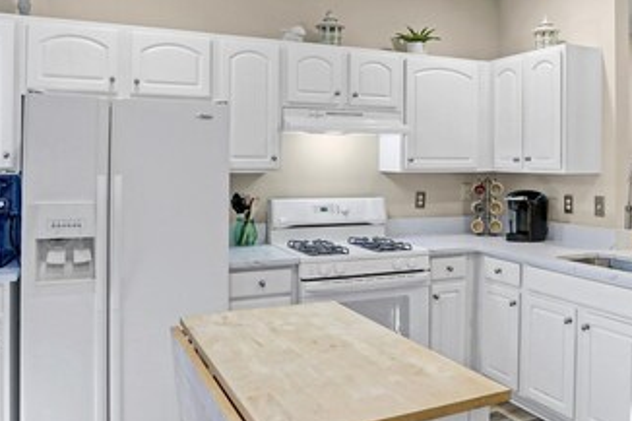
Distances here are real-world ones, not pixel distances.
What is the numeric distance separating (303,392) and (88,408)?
194 cm

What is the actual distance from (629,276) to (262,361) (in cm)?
196

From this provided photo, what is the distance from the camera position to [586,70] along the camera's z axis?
3.44 metres

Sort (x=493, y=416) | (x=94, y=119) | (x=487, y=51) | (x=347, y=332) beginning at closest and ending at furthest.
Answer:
(x=347, y=332) < (x=94, y=119) < (x=493, y=416) < (x=487, y=51)

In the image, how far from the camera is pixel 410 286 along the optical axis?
11.6ft

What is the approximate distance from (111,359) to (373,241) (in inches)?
64.6

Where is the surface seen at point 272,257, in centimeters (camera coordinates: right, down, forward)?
(-22, 25, 337)

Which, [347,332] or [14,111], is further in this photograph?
[14,111]

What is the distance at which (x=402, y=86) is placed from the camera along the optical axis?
3822mm

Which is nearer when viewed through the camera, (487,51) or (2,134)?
(2,134)

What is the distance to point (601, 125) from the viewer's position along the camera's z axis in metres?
3.47

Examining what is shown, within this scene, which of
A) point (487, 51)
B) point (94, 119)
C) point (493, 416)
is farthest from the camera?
point (487, 51)

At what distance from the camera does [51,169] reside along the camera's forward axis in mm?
2812

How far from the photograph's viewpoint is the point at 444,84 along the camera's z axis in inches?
155

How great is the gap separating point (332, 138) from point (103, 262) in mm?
1717

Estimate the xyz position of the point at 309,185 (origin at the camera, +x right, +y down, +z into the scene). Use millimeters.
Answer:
(-28, -177, 3997)

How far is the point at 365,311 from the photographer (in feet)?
11.3

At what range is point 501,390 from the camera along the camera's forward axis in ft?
4.31

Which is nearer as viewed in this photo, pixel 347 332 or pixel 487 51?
pixel 347 332

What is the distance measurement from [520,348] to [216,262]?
5.96 feet

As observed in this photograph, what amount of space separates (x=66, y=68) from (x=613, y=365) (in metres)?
3.11

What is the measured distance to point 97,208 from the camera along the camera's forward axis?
2882 mm

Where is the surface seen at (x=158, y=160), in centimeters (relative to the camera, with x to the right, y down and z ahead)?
(-73, -25, 293)
